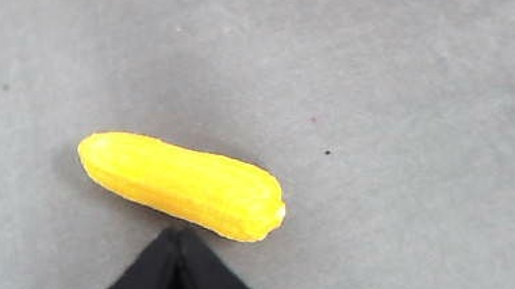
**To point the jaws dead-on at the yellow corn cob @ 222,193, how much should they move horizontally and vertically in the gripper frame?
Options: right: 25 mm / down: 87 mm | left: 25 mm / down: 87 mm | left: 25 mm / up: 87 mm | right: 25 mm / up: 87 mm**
right: 25 mm / down: 87 mm

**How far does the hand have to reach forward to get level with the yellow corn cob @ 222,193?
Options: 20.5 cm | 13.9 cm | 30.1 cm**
20.5 cm

